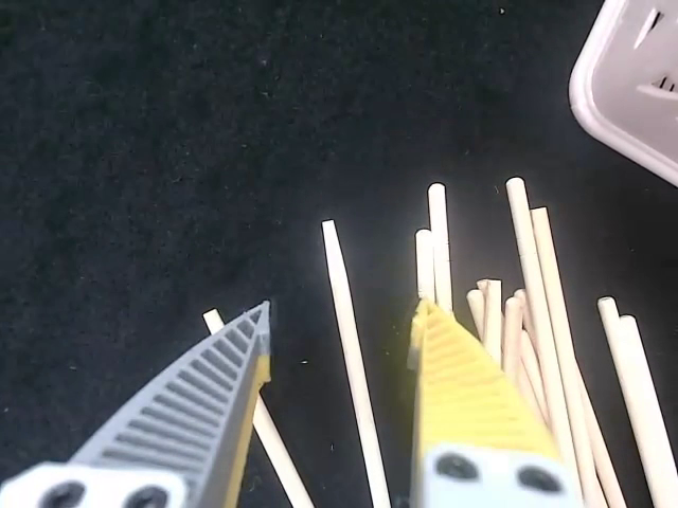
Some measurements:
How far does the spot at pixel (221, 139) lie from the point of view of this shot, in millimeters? Around 165 millimeters.
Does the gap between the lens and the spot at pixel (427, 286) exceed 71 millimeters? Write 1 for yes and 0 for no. 1
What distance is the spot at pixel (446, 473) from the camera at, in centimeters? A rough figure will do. The depth is 8 centimeters.
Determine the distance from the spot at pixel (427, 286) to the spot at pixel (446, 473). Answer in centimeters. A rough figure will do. ~10 centimeters
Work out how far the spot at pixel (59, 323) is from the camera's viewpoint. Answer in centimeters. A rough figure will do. Depth: 16 centimeters.
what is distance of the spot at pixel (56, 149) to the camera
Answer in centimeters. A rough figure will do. About 16 centimeters.
